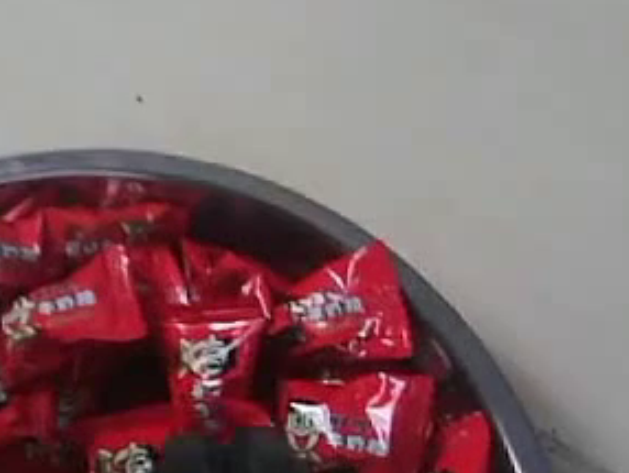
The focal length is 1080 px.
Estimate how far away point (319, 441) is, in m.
0.26
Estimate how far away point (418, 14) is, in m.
0.36
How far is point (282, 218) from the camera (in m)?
0.29
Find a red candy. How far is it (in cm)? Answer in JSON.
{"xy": [363, 423], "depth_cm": 25.9}
